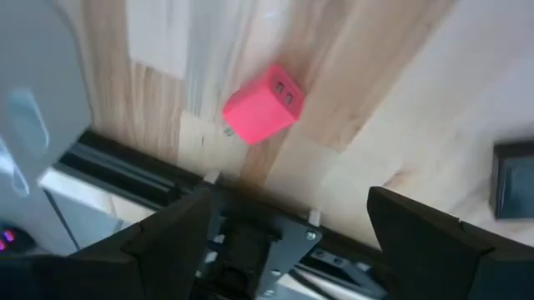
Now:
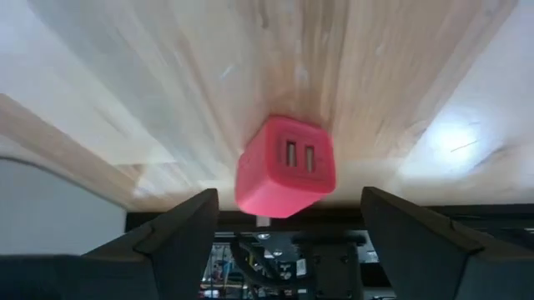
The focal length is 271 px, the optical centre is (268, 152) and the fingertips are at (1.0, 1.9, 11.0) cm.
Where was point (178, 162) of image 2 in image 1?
[184, 80]
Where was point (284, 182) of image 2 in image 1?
[271, 96]
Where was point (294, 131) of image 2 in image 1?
[285, 79]
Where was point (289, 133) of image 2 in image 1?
[282, 79]
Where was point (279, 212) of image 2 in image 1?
[253, 128]
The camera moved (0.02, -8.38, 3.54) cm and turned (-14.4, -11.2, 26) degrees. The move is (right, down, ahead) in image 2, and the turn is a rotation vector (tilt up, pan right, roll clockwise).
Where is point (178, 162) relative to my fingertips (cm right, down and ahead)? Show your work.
Same point in image 1: (184, 80)
Lens distortion: small
With the camera's turn undone = (184, 80) rotated by (14.4, 11.2, -26) degrees = (195, 44)
Disparity in y = 44 - 162 = -118 px
Pixels from centre = 44 - 152 = -108 px
Depth = (focal length · move down - pixels from centre · move ahead) / disparity = (271 · (-8.38) - (-108) · 3.54) / (-118) = (-2270.98 - (-382.32)) / (-118) = -1888.66 / (-118) = 16.0 cm
Right of the camera = (x - centre x) · depth / focal length = (178 - 268) · 16.0 / 271 = -5.3 cm
Down from the camera = (y - centre y) · depth / focal length = (162 - 152) · 16.0 / 271 = 0.6 cm
From the fingertips = (right, down, depth) - fingertips = (-5.3, 0.6, 16.0) - (1.0, 1.9, 11.0) = (-6.3, -1.3, 5.0) cm
Between the fingers? no
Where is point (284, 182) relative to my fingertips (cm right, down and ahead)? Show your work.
Same point in image 1: (271, 96)
Lens distortion: small
With the camera's turn undone = (271, 96) rotated by (14.4, 11.2, -26) degrees = (282, 13)
Disparity in y = 13 - 182 = -169 px
Pixels from centre = 13 - 152 = -139 px
Depth = (focal length · move down - pixels from centre · move ahead) / disparity = (271 · (-8.38) - (-139) · 3.54) / (-169) = (-2270.98 - (-492.06)) / (-169) = -1778.92 / (-169) = 10.5 cm
Right of the camera = (x - centre x) · depth / focal length = (284 - 268) · 10.5 / 271 = 0.6 cm
Down from the camera = (y - centre y) · depth / focal length = (182 - 152) · 10.5 / 271 = 1.2 cm
From the fingertips = (right, down, depth) - fingertips = (0.6, 1.2, 10.5) - (1.0, 1.9, 11.0) = (-0.4, -0.7, -0.5) cm
Between the fingers? yes
